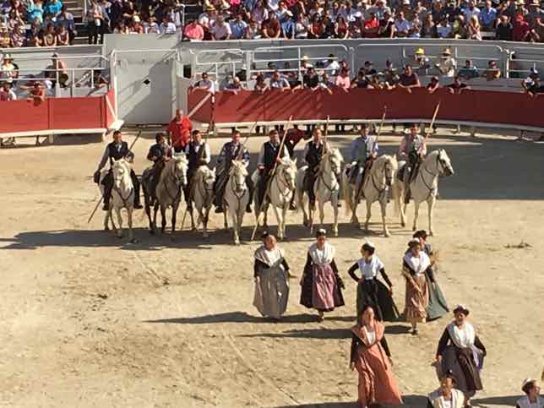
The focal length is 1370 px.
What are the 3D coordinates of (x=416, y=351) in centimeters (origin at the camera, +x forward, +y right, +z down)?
(1773, 187, 191)

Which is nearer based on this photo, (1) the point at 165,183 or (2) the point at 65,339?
(2) the point at 65,339

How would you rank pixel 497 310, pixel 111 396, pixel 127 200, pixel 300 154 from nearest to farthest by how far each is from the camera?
pixel 111 396 < pixel 497 310 < pixel 127 200 < pixel 300 154

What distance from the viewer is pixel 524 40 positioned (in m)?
34.8

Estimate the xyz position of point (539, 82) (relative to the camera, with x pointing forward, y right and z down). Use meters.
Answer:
(32.84, 6.39, -2.91)

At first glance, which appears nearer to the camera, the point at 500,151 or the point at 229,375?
the point at 229,375

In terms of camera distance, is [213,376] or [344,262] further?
[344,262]

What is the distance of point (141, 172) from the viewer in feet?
94.3

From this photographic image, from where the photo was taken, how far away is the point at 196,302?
19.9 m

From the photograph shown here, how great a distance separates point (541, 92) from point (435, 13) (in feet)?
15.9

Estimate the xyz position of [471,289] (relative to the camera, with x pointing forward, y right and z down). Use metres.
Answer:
(20.45, 2.98, 1.27)

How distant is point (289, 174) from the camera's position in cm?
2273

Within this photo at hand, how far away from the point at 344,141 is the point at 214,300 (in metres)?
12.9

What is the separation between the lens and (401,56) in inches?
1378

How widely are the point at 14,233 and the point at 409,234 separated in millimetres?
6868

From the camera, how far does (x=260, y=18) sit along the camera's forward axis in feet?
118

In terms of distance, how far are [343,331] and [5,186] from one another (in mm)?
11442

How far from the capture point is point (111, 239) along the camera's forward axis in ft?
77.5

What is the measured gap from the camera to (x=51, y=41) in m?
34.3

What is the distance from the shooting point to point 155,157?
2339 centimetres

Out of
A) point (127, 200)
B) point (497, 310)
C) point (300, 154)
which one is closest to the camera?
point (497, 310)

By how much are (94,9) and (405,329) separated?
63.3 ft

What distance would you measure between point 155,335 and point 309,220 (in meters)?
6.10
